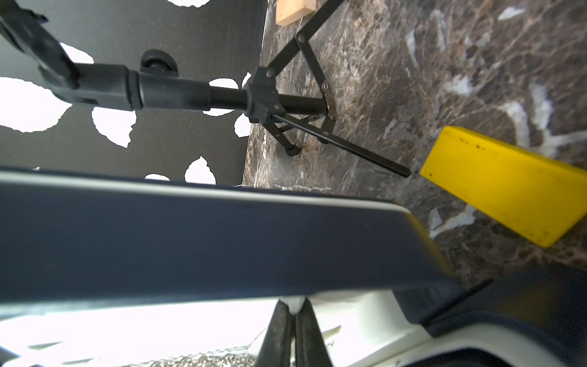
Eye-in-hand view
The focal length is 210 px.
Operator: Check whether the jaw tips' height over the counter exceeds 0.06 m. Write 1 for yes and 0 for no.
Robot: 1.
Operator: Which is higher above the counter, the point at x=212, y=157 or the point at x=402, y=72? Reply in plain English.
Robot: Of the point at x=212, y=157 and the point at x=402, y=72, the point at x=212, y=157 is higher.
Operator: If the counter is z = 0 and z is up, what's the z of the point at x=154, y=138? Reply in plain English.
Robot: Measured up from the counter, the point at x=154, y=138 is at 0.186 m.
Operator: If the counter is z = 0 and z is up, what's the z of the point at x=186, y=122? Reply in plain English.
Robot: The point at x=186, y=122 is 0.125 m above the counter.
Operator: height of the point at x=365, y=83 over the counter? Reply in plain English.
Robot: The point at x=365, y=83 is 0.000 m above the counter.
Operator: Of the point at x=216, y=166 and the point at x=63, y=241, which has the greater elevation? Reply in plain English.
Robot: Of the point at x=216, y=166 and the point at x=63, y=241, the point at x=63, y=241 is higher.
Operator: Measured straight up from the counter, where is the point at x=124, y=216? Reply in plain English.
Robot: Relative to the counter, the height of the point at x=124, y=216 is 0.156 m.
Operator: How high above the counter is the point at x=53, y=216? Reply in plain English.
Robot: Relative to the counter, the height of the point at x=53, y=216 is 0.170 m.
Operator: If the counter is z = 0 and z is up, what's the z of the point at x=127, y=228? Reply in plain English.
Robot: The point at x=127, y=228 is 0.156 m above the counter.
